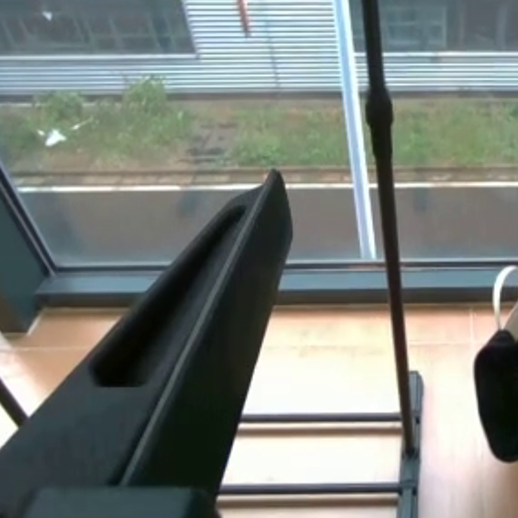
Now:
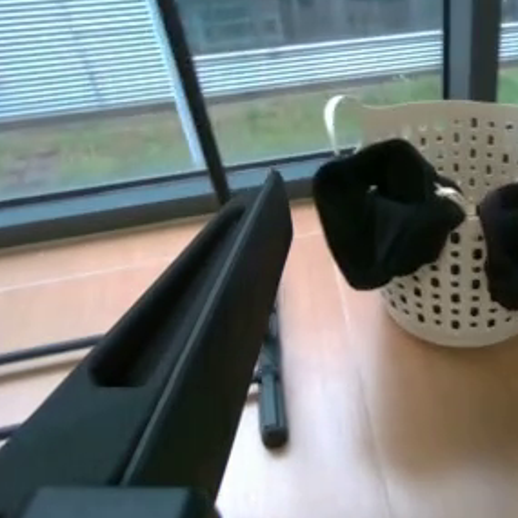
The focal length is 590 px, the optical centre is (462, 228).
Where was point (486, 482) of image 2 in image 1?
out of view
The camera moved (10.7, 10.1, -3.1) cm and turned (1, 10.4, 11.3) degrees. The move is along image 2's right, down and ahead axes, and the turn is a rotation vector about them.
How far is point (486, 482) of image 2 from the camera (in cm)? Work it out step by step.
In image 1: out of view, so can't triangulate
Depth by eye ≈ 83.7 cm
